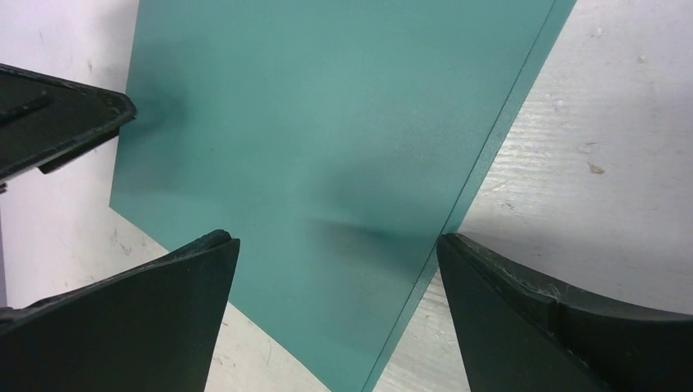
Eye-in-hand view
so is the teal folder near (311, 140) left of the tool tip or what
True or false?
=> True.
Along the tool's pointing axis, how far past the tip is the teal folder? (Unit: centimetres) Roughly is fine. Write numbers in words.
=> Six centimetres.
